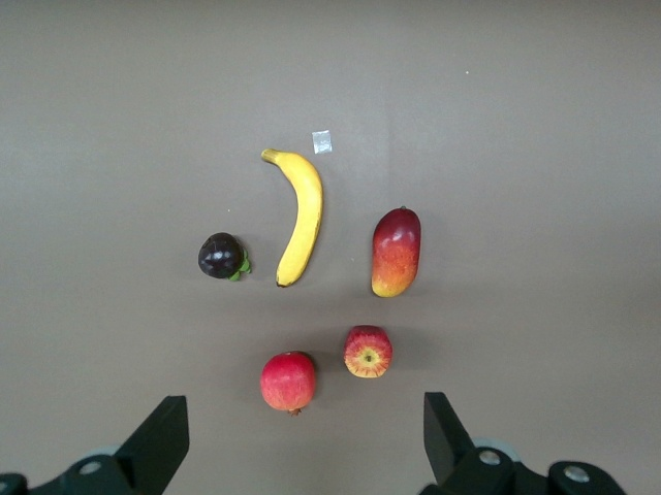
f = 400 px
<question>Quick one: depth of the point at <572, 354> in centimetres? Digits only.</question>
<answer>56.9</answer>
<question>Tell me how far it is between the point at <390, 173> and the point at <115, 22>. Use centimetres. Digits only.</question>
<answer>43.2</answer>
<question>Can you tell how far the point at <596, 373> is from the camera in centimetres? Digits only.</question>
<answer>57.1</answer>
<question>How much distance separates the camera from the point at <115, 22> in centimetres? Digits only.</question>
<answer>54.4</answer>
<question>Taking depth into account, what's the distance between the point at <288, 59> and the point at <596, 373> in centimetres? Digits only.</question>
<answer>62.0</answer>
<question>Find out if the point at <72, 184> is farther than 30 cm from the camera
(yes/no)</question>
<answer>yes</answer>
